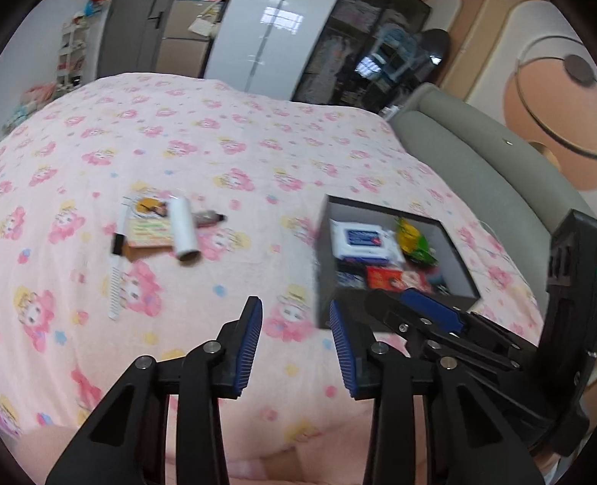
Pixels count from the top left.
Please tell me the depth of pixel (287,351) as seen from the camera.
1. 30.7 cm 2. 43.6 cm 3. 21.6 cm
1
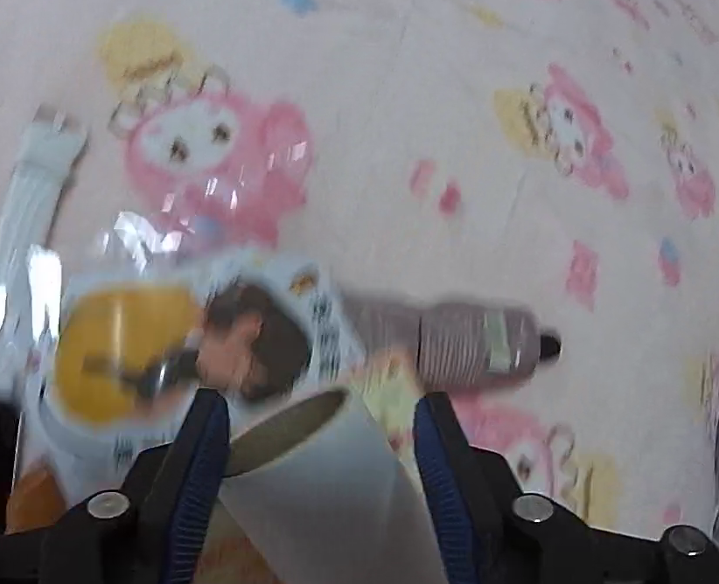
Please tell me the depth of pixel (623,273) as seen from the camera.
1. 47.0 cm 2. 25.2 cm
2
